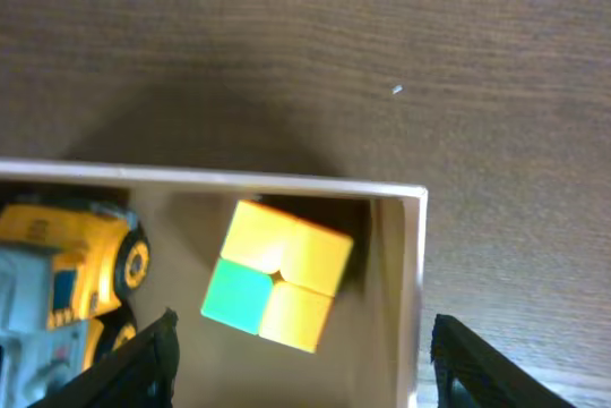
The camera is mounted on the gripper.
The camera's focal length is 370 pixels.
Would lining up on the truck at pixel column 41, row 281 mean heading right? no
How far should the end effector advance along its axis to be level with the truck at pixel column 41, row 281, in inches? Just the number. 1.5
